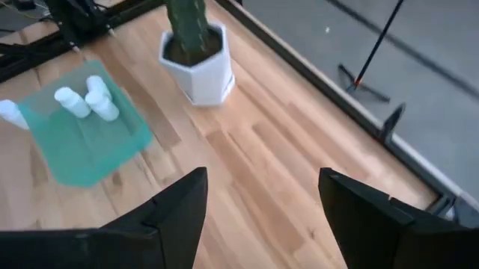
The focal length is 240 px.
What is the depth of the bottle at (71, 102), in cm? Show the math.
Real size: about 3.8 cm
Opposite edges: (66, 108), (79, 95)
Size in the image = sqrt((79 - 66)^2 + (108 - 95)^2) = 18 px
Distance from the camera = focal length * real size / size in the image = 240 * 3.8 / 18 = 50.7 cm
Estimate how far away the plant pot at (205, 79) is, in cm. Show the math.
Real size: about 12.2 cm
Opposite edges: (169, 72), (230, 61)
Size in the image = sqrt((230 - 169)^2 + (72 - 61)^2) = 62 px
Distance from the camera = focal length * real size / size in the image = 240 * 12.2 / 62 = 47.2 cm
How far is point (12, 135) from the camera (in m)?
0.556
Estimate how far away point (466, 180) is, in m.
1.318
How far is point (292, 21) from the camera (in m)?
1.936
